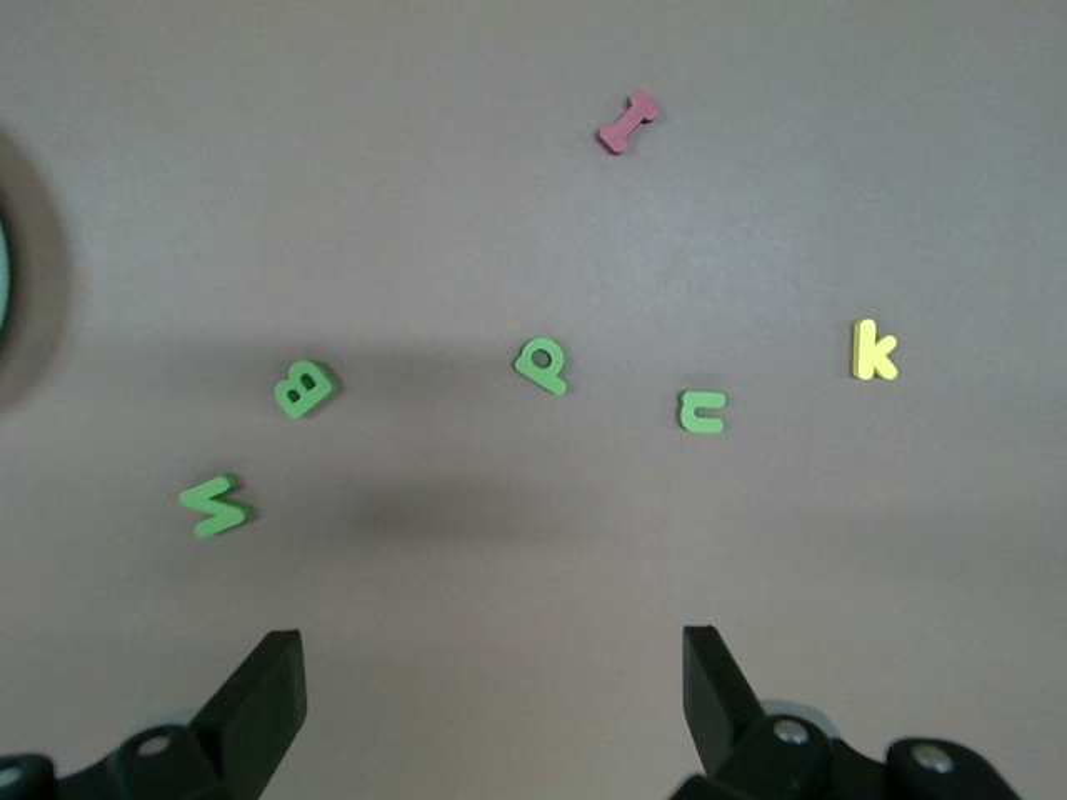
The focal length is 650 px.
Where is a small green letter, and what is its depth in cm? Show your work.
Position in the image: (542, 374)
Endpoints: (536, 382), (559, 345)
Span in pixels = sqrt((559 - 536)^2 + (382 - 345)^2) = 44 px
Actual span: about 2.4 cm
Distance = focal length * actual span / span in pixels = 650 * 2.4 / 44 = 35.5 cm
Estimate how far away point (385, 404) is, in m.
0.370
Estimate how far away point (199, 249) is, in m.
0.358
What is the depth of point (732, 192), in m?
0.352
